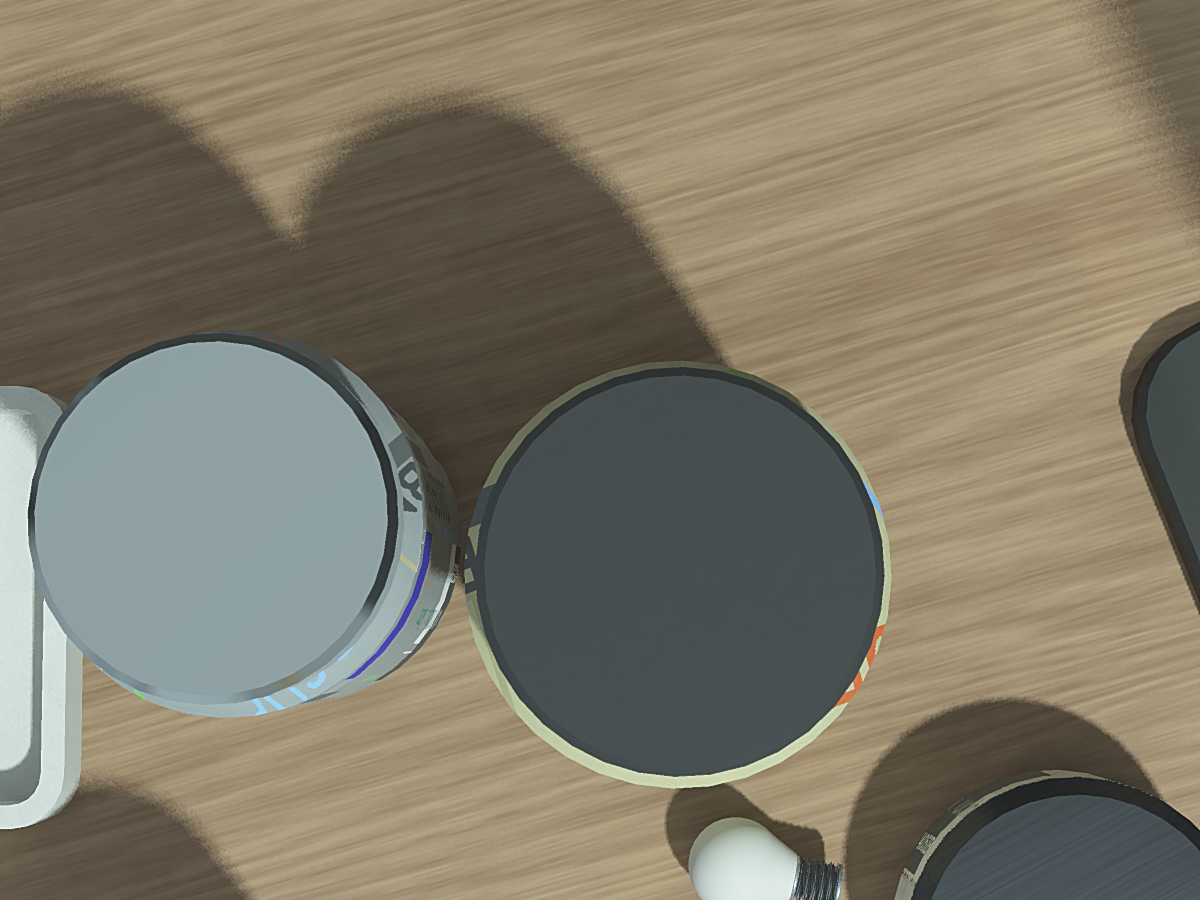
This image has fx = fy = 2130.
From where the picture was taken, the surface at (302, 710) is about 21.9 in away.
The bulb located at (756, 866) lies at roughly 20.8 in from the camera.
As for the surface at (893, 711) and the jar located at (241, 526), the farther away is the surface at (893, 711).
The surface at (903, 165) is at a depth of 22.4 in.
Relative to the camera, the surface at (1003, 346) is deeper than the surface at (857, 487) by 5.4 in.
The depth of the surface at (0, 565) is 22.0 in.
